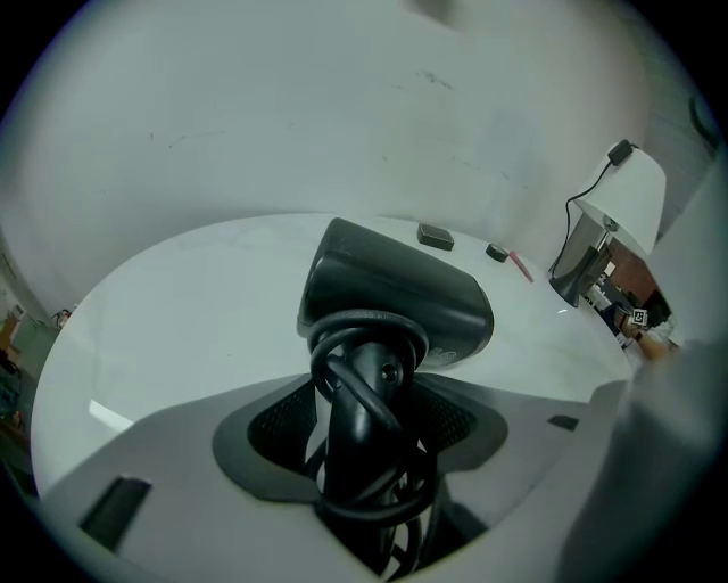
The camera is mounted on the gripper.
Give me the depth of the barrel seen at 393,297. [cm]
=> 10.6 cm.
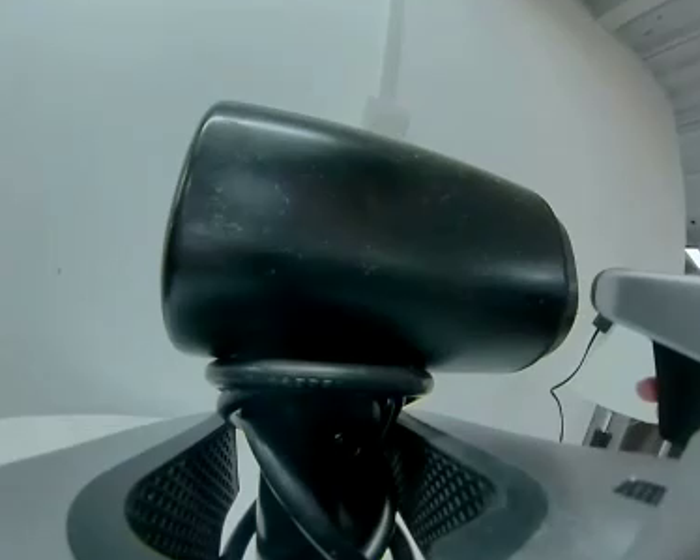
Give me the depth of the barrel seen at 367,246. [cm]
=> 7.6 cm.
